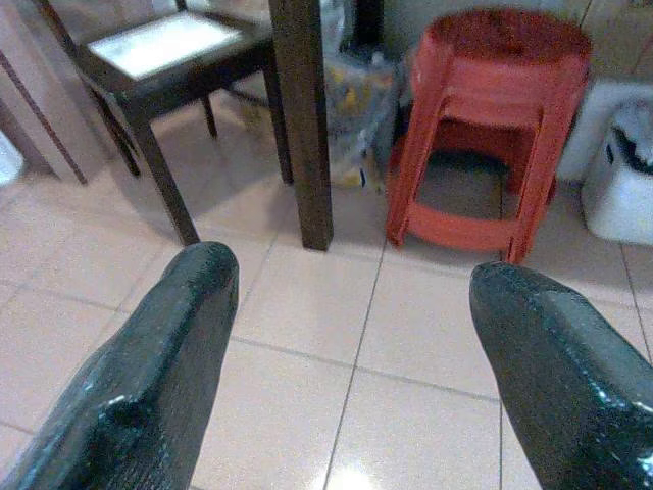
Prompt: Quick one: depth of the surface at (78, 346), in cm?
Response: Approximately 89.4 cm.

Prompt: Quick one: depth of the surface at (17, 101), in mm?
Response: Looks like 1064 mm.

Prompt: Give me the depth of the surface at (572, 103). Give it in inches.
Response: Looks like 28.6 in.

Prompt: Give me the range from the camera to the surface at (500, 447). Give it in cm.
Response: That's 73.5 cm.

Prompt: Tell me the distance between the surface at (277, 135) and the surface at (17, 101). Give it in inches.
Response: Estimated: 26.3 in.

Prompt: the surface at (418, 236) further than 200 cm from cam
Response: no

